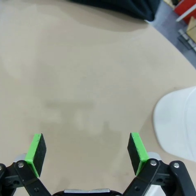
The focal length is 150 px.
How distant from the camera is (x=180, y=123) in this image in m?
0.21

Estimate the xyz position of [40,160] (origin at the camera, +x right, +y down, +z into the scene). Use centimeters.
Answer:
(-4.9, 5.2, 11.2)

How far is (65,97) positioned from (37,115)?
0.187ft

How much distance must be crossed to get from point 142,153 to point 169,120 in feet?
0.52

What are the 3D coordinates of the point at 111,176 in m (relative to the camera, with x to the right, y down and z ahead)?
(0.025, 0.144, 0.248)

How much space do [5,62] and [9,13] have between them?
118 mm

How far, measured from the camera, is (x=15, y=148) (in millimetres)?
220

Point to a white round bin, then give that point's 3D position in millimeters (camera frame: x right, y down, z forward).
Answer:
(190,122), at (133, 34, 184)

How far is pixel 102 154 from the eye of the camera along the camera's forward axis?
250mm

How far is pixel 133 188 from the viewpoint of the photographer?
73 millimetres

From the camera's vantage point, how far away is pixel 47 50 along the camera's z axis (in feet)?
0.82

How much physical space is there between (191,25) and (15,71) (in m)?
1.76

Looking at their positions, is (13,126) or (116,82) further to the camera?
(116,82)

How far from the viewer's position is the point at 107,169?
24.8cm

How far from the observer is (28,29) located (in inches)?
9.68

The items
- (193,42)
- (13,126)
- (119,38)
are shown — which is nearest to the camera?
(13,126)

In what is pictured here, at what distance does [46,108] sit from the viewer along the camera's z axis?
9.43 inches

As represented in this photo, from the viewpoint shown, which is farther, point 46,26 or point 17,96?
point 46,26
